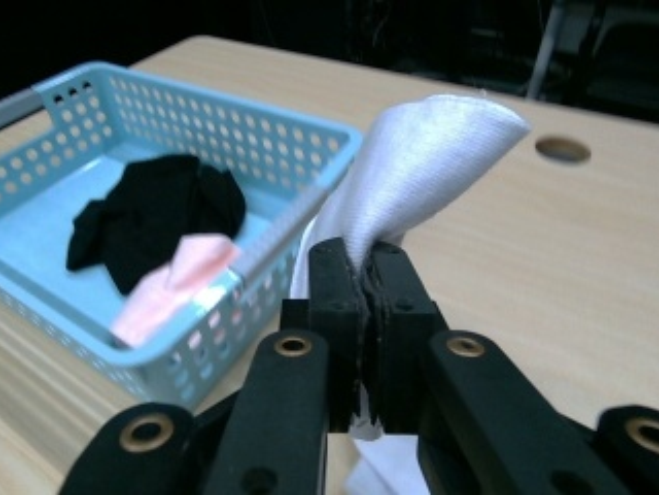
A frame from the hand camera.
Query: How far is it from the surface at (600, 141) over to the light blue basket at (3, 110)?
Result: They're about 53.5 centimetres apart.
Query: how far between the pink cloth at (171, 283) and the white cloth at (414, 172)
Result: Looks like 23.6 centimetres.
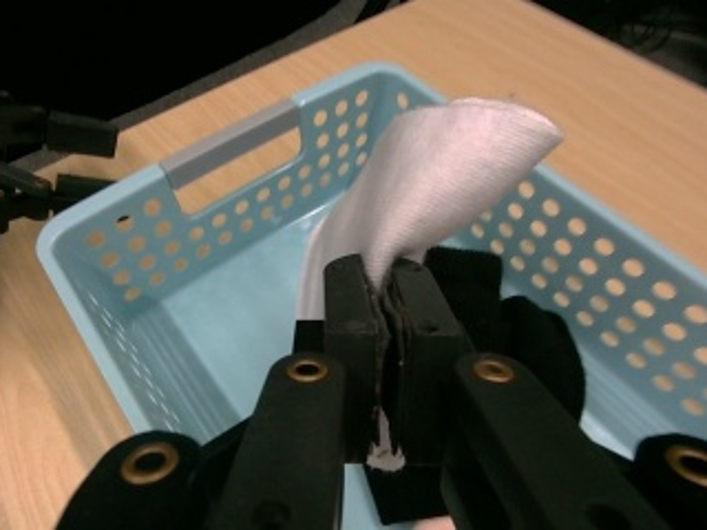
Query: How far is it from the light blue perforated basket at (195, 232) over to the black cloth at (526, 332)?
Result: They're about 18.2 centimetres apart.
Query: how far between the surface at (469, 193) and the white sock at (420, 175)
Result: Looks like 1.0 centimetres.
